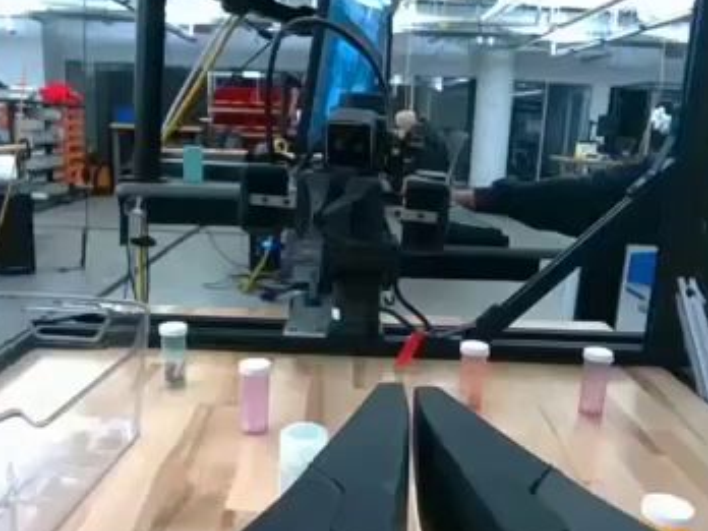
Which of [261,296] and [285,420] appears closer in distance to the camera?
[285,420]

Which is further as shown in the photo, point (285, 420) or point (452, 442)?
point (285, 420)

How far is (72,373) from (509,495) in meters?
0.482

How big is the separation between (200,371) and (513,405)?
236 millimetres

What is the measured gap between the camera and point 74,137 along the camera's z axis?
375.9 cm

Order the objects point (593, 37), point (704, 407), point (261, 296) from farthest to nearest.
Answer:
point (593, 37) > point (261, 296) > point (704, 407)

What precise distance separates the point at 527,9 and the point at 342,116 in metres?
3.453

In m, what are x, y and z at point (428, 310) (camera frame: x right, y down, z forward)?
(0.073, 0.045, 0.648)

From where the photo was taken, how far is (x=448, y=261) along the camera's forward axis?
745mm

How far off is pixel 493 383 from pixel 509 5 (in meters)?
3.487

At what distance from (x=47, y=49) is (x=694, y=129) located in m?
3.957

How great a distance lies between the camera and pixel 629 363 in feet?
1.905

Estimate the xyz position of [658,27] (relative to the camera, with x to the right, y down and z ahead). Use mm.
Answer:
(1615, -1261, 3544)

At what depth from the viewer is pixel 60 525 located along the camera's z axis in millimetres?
333

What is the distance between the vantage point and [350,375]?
0.506 meters

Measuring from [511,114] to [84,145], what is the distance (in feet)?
7.805

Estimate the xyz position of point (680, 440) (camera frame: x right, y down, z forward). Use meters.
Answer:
(0.221, 0.119, 0.439)

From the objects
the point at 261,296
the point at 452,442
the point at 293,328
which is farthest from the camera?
the point at 261,296

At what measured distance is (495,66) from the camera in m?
3.469

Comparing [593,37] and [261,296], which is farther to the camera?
[593,37]

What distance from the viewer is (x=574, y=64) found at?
3.486 m

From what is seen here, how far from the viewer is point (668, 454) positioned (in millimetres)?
422

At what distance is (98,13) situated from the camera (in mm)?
3767
